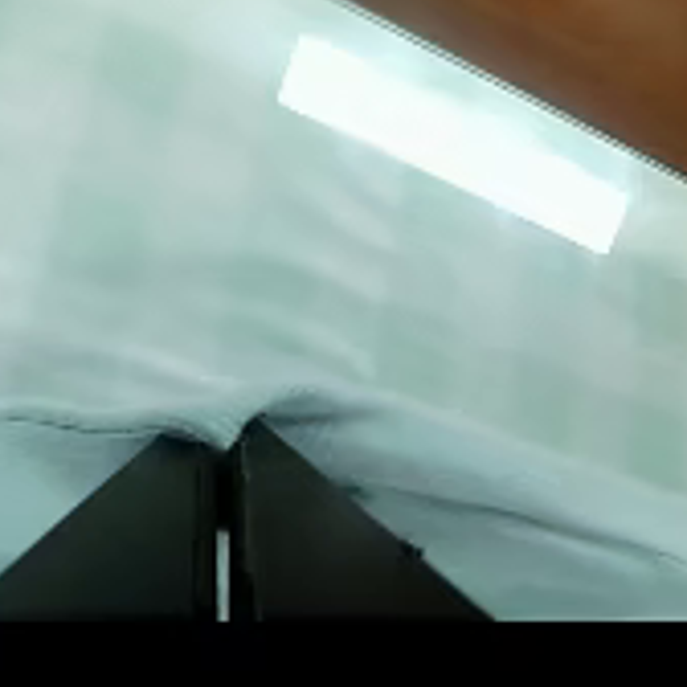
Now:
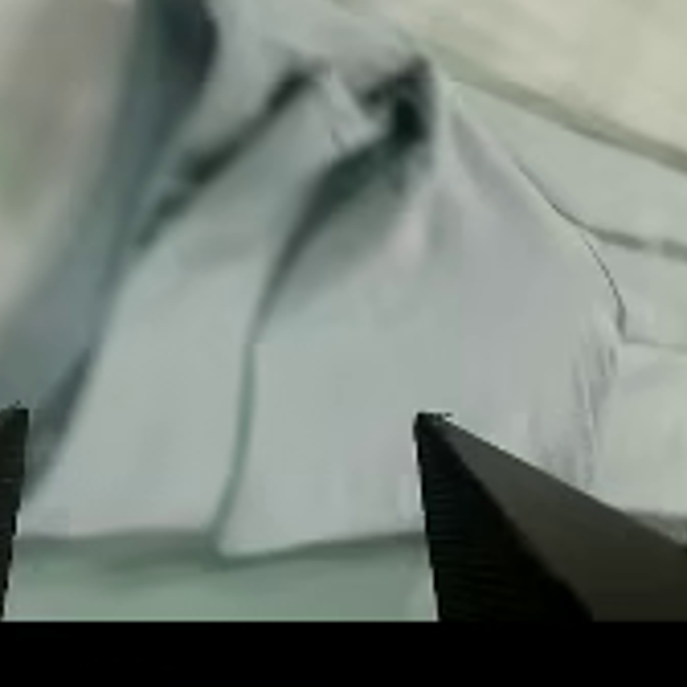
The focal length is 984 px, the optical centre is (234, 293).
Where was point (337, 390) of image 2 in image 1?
out of view
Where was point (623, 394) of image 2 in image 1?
out of view
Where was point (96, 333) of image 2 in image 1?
out of view
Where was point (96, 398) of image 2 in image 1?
out of view
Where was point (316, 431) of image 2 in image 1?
out of view
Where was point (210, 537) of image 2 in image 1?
out of view
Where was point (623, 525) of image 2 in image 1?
on the gripper
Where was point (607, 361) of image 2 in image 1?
out of view
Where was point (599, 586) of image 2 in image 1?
on the gripper
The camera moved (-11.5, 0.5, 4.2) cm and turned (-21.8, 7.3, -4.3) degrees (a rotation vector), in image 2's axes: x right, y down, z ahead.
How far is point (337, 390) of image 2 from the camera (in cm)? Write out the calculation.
In image 1: out of view, so can't triangulate
Depth ≈ 34.7 cm
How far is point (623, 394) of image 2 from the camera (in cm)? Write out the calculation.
In image 1: out of view, so can't triangulate
Depth ≈ 44.8 cm
